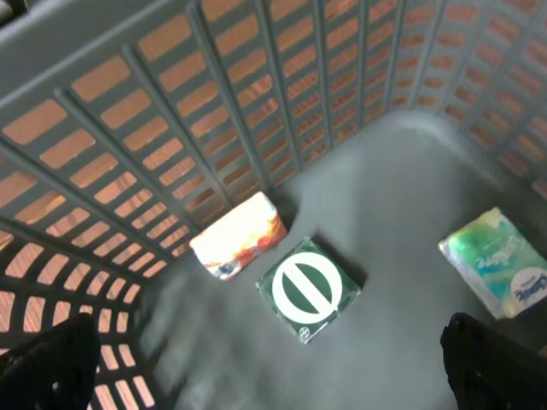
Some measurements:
> If you were moving the teal packet at (511, 278) instead, would you move it right or left, as the camera sees it, to put it dead centre?
left
> Left or right: which direction should I push the teal packet at (511, 278) to widen its gap from the photo's centre line?
right
